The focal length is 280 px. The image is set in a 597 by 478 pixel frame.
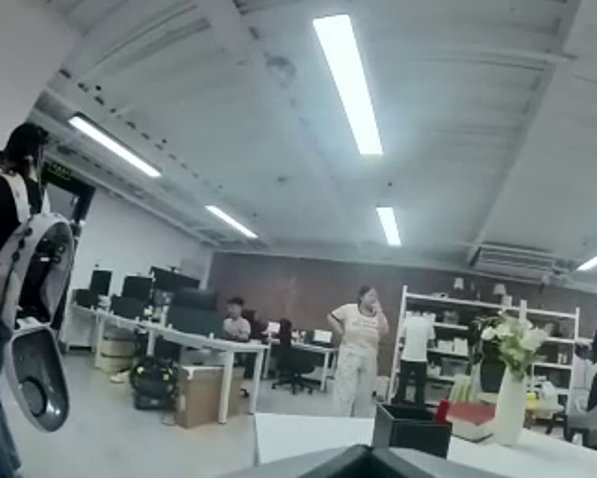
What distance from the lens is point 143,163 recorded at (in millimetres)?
3107

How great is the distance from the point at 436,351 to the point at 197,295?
344.0 cm

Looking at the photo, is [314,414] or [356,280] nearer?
[314,414]

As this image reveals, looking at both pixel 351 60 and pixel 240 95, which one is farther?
pixel 240 95

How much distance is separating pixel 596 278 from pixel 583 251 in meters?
0.831

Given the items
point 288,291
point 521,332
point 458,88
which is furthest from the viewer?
point 288,291

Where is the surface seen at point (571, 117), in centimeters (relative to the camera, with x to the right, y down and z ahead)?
(202.7, -113.2, 158.3)

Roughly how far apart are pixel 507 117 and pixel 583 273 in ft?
12.408

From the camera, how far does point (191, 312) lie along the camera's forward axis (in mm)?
2723

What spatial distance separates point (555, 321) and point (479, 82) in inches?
157.79

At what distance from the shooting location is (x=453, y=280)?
167.12 inches

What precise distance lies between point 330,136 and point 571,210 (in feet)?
9.738

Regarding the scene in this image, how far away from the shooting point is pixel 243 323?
3.263 meters

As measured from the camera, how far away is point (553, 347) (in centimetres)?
305.3

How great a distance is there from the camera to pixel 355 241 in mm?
4887

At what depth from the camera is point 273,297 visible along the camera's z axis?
5140 millimetres

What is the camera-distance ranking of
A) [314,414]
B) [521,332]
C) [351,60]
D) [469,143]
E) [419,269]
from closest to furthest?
[521,332] < [351,60] < [469,143] < [314,414] < [419,269]

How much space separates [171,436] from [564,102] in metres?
3.946

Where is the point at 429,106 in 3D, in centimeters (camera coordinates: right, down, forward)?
(100.6, -114.3, 214.6)

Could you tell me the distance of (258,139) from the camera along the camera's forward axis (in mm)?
3161

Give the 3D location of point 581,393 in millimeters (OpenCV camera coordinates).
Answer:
(4086, 2047, 2343)

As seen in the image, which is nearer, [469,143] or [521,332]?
[521,332]

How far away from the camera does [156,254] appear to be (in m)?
4.944
